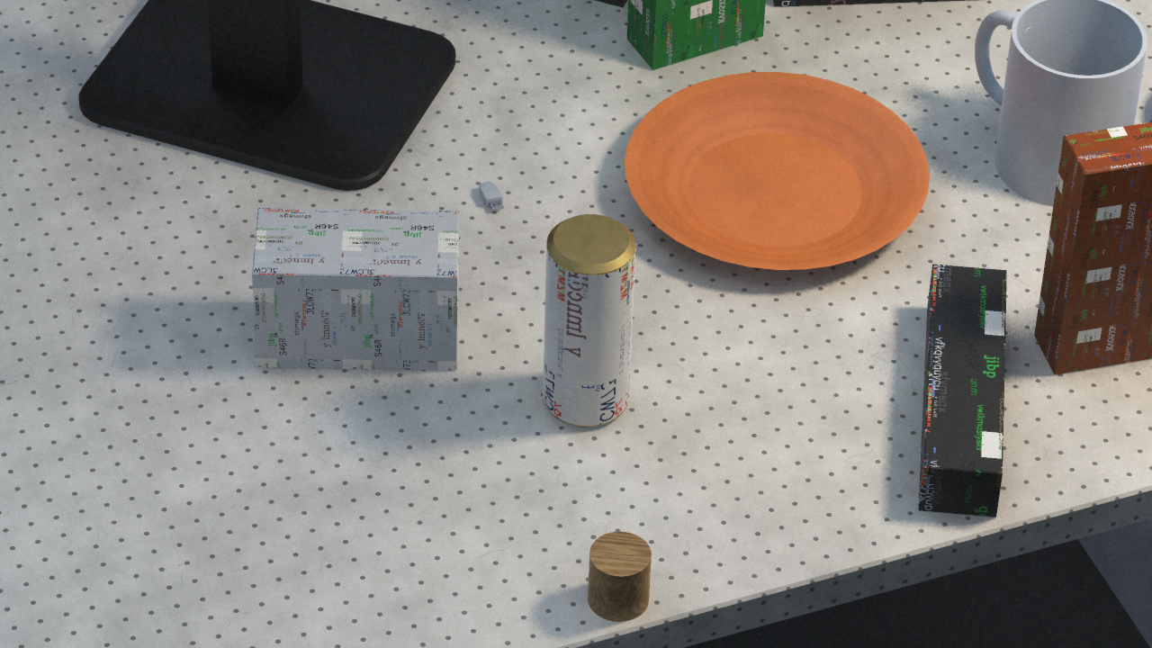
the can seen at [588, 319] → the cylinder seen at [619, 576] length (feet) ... 0.6
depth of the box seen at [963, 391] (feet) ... 7.4
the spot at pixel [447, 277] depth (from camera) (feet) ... 7.5
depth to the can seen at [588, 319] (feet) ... 7.3
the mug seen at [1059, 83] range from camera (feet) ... 7.8
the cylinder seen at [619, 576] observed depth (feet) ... 7.0
